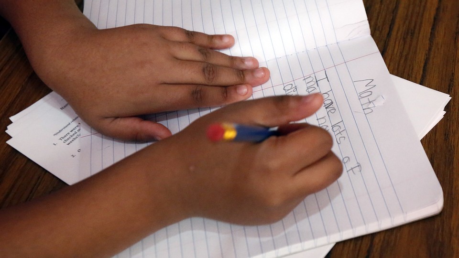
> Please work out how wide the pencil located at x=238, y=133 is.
1 centimeter
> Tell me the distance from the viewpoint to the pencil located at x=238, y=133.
26 centimeters
